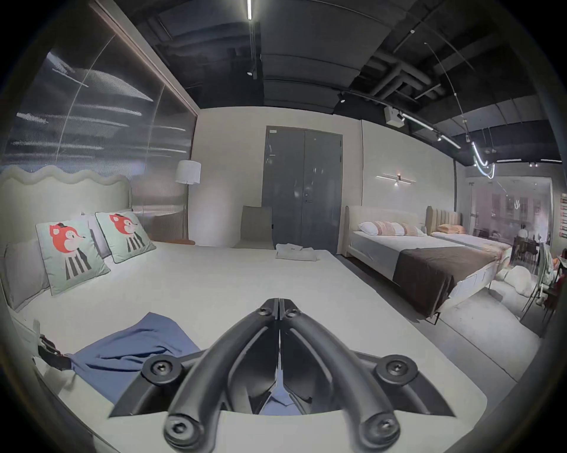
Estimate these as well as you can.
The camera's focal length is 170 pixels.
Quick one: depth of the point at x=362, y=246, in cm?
239 cm
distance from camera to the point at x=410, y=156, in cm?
297 cm
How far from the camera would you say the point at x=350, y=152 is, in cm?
289 cm
